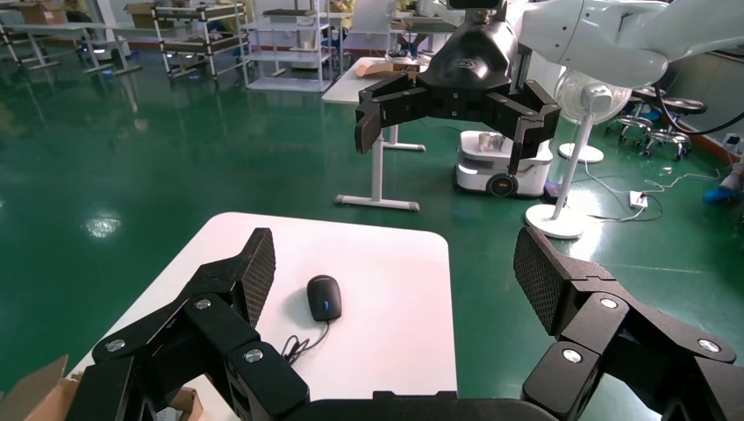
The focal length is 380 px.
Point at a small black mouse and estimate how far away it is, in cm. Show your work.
Location: (324, 293)
Edges: (321, 276), (327, 320)
Size in the image = √((327 - 321)² + (320 - 276)²) = 44 px
Actual size ≈ 7.3 cm
Depth = focal length · actual size / size in the image = 380 · 7.3 / 44 = 63.0 cm
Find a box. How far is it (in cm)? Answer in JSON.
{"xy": [34, 17], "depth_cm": 422.9}
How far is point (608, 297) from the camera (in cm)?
10.6
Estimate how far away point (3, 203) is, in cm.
225.2
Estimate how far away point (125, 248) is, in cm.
196.7
